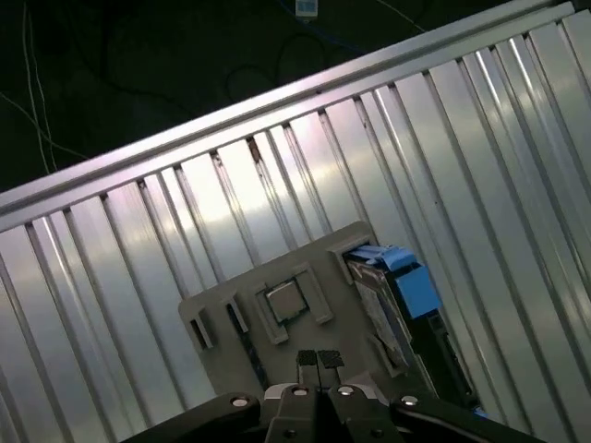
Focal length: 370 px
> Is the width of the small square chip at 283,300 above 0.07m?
no
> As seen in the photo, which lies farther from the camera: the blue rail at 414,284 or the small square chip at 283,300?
the small square chip
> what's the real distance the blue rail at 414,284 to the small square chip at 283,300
0.165m
